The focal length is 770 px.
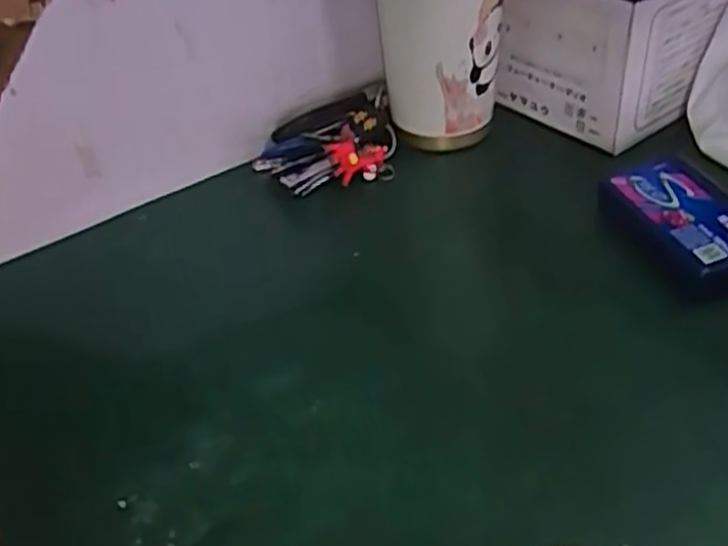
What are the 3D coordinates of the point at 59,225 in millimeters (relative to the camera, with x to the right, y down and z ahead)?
(-175, -27, 443)

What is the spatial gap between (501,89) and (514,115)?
20mm

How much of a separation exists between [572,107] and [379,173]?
128 mm

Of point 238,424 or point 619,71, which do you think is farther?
point 619,71

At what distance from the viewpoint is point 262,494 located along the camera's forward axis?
0.31m

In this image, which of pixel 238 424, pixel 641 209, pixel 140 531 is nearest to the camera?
pixel 140 531

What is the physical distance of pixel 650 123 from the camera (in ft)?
1.59

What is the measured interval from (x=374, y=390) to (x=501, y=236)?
0.671ft

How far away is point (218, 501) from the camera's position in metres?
0.31

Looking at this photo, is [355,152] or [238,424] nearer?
[238,424]

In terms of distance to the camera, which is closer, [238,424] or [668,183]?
[238,424]

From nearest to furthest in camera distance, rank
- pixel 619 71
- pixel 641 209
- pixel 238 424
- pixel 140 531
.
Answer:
pixel 140 531, pixel 238 424, pixel 641 209, pixel 619 71

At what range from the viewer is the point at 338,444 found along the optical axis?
12.68 inches

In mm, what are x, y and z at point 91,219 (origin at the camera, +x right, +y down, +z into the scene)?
(-160, -32, 454)

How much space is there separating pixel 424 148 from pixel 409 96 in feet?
0.11

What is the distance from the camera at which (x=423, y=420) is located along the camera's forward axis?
33.0cm

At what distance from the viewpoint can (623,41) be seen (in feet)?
1.43

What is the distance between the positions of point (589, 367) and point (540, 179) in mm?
198

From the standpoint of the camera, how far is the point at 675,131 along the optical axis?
492 mm

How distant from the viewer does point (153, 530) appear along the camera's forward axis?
0.30 meters

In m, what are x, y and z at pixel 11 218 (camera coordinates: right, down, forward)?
(-0.196, -0.030, 0.430)

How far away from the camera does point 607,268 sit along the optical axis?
1.263 feet

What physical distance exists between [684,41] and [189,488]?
0.38 m
